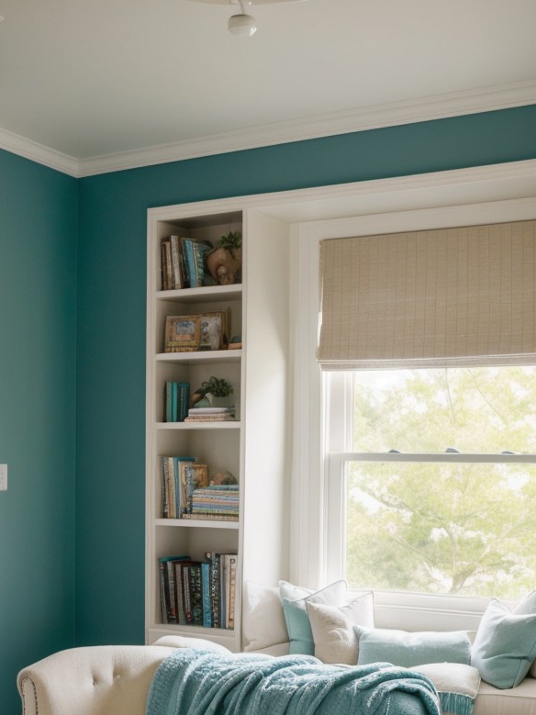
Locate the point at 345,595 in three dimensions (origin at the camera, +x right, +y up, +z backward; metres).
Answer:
(0.33, -1.01, -3.91)

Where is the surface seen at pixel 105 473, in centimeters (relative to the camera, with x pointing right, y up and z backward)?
(-75, -53, -428)

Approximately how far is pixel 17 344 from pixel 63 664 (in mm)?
1668

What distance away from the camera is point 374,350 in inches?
159

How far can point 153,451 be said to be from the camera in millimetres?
4103

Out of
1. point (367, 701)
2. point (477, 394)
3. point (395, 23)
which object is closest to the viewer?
point (367, 701)

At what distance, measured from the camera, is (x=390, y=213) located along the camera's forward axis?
408 cm

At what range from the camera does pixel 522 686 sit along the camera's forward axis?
3402 mm

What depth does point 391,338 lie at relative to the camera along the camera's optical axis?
4.01m

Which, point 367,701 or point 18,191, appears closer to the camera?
point 367,701

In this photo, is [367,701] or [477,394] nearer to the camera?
[367,701]

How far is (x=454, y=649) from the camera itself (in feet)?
11.6

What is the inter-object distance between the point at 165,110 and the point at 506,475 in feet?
6.66

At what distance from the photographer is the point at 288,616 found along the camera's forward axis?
3791mm

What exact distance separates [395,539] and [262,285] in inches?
49.0

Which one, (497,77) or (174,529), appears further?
(174,529)

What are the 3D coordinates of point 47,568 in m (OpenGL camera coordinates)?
(-0.99, -0.95, -4.14)

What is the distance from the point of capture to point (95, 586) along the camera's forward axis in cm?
425

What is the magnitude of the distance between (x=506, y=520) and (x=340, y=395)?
90cm

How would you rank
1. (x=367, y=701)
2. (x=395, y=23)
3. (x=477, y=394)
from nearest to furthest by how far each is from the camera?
1. (x=367, y=701)
2. (x=395, y=23)
3. (x=477, y=394)

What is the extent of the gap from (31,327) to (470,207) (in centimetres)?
196

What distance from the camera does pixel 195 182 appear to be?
4.21 m

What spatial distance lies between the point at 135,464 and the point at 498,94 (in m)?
2.18
